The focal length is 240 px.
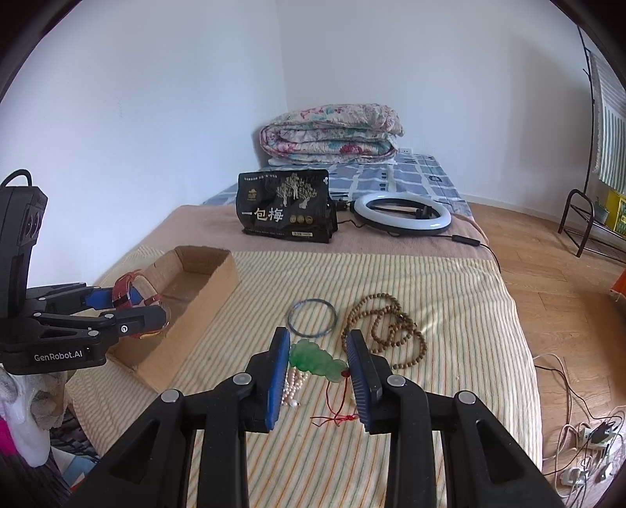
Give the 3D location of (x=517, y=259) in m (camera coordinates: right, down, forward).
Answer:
(1.026, -0.061, 0.902)

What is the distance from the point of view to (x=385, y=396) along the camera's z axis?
7.6 cm

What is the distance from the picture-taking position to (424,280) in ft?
1.234

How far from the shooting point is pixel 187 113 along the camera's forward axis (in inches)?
27.84

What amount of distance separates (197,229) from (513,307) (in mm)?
785

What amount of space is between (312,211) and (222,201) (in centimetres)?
54.3

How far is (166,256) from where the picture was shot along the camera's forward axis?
423mm

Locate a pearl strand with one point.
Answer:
(294, 387)

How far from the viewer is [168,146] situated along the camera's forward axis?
677mm

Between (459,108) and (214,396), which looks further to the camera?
(459,108)

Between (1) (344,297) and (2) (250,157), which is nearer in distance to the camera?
(1) (344,297)

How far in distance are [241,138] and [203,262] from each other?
0.947m

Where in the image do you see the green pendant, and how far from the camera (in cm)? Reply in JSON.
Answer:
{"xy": [318, 362], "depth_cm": 11.9}

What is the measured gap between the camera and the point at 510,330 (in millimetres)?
274

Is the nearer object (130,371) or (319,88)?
(130,371)

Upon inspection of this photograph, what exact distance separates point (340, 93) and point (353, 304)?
62.30 inches

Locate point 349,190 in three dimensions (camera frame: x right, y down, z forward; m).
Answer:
(0.122, -0.285, 0.816)

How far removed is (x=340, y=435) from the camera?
0.209m

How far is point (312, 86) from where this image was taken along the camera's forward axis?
1.318m

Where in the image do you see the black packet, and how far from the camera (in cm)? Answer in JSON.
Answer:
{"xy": [286, 207], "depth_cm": 51.5}
